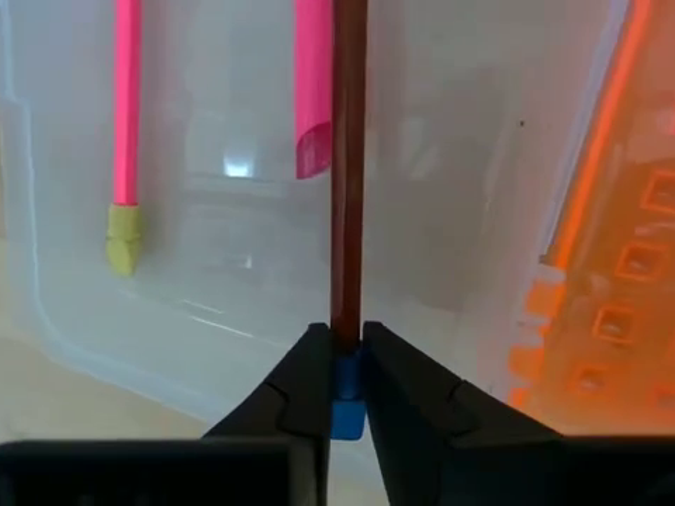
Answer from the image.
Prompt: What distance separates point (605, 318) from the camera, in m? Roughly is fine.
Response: 0.12

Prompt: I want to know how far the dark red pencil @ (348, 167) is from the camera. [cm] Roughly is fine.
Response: 9

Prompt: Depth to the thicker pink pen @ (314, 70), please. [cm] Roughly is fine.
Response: 11

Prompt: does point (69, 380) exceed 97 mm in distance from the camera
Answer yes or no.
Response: Yes

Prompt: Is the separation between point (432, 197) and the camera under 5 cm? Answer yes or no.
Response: No

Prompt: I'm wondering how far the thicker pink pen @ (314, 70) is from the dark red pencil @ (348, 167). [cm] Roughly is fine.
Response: 3

